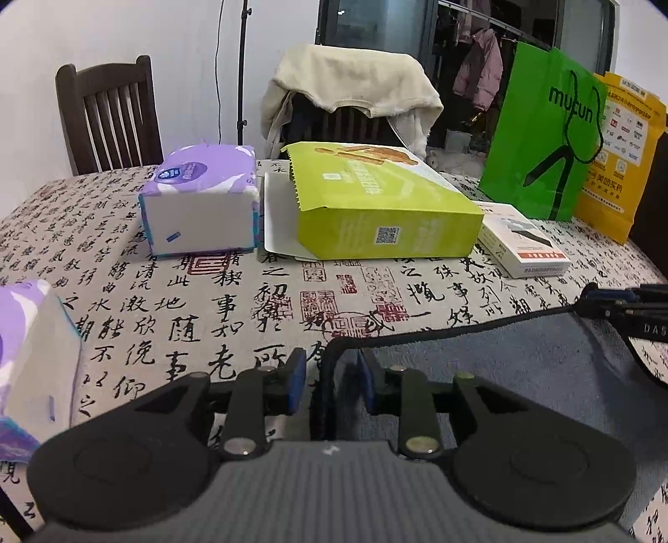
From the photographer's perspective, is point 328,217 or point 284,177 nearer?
point 328,217

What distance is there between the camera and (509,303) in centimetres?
24.3

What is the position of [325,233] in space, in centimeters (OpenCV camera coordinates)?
(-0.6, -3.6, 24.5)

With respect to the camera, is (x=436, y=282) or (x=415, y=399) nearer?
(x=415, y=399)

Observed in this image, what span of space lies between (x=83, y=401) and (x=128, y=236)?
0.189 metres

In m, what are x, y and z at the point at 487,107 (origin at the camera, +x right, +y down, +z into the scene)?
(1.270, -1.398, 2.038)

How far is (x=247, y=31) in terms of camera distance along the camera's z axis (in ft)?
3.507

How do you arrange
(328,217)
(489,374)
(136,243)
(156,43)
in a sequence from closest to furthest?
(489,374)
(328,217)
(136,243)
(156,43)

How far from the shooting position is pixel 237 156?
276 millimetres

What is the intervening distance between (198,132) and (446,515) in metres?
1.486

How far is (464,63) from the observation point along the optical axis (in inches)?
87.24

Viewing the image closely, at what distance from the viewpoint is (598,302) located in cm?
21.3

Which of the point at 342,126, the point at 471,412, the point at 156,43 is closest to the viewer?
the point at 471,412

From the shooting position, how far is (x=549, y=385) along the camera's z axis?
16.3 cm

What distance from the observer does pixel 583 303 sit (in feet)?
0.727

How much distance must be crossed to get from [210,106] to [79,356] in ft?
4.554

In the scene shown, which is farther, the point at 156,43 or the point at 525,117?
the point at 156,43

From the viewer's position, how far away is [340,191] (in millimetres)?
251

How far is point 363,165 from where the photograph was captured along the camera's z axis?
12.18 inches

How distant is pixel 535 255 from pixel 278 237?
0.840ft

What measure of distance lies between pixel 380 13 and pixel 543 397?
1984 millimetres

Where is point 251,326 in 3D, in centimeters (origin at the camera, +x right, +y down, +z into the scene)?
(-5.3, 3.1, 19.9)

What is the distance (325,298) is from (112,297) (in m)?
0.169
